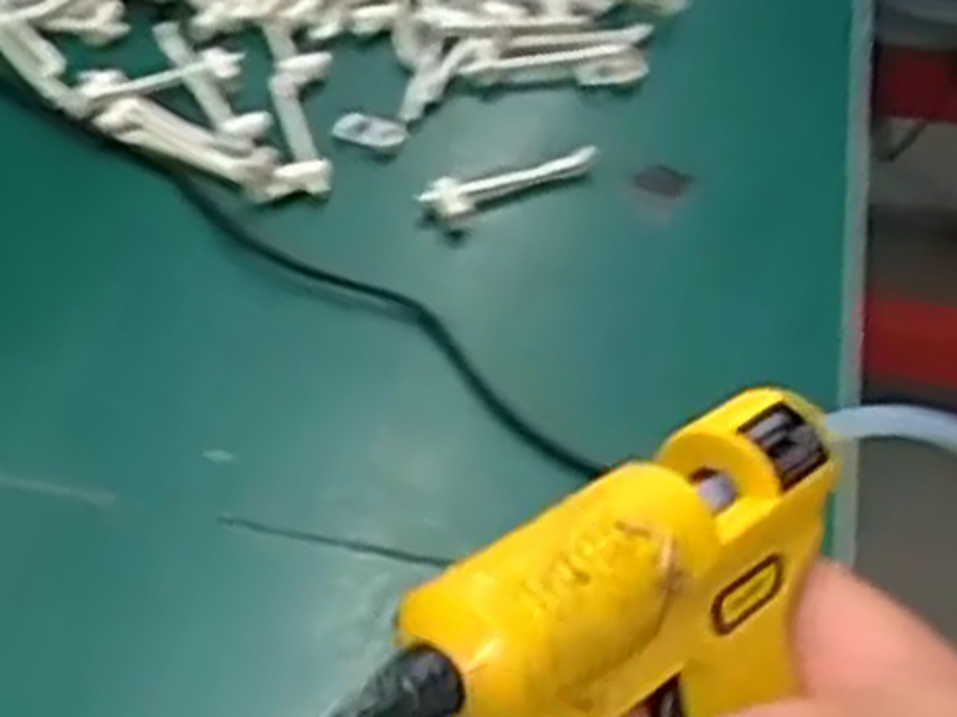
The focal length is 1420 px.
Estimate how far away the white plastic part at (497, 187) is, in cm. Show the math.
Edges: (416, 200), (597, 161)
True size ≈ 6.9 cm
Size in the image = √((597 - 416)² + (200 - 161)²) = 185 px
Depth = focal length × true size / size in the image = 1420 × 6.9 / 185 = 53.0 cm
